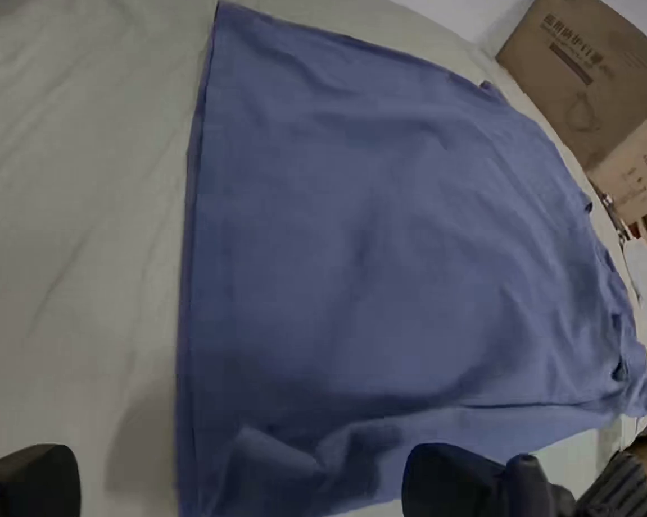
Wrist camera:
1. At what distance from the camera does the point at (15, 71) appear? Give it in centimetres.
It's roughly 15.3 cm from the lens.
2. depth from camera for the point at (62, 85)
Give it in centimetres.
16.0 cm, roughly.
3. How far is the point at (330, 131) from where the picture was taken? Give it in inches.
Close to 8.9 in.
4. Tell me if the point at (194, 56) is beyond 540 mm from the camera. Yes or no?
No.
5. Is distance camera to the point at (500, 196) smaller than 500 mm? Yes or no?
Yes.
